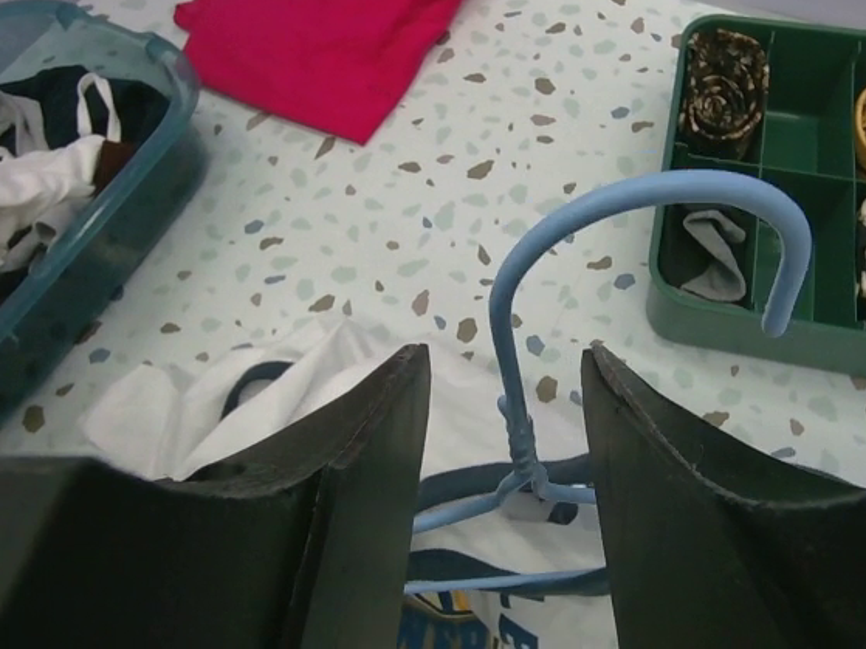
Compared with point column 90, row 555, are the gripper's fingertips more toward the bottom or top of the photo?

top

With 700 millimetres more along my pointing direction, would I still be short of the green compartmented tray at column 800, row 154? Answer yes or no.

no

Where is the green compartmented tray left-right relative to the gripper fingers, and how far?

right 232 millimetres

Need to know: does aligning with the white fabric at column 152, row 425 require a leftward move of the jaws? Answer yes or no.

yes

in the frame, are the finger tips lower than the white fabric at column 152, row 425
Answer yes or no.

no

